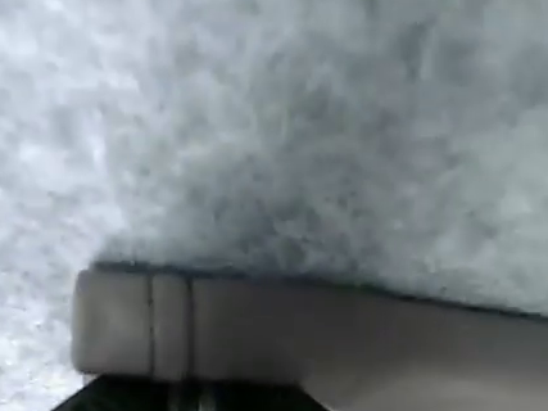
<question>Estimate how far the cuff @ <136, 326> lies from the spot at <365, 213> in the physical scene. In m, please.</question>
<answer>Straight line: 0.04 m.</answer>
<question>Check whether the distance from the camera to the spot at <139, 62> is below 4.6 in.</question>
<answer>Yes.</answer>
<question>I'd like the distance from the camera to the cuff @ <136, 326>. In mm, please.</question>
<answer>Around 97 mm.</answer>
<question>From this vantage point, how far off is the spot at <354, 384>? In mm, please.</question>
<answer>Roughly 110 mm from the viewpoint.</answer>
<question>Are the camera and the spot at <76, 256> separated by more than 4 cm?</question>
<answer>Yes.</answer>
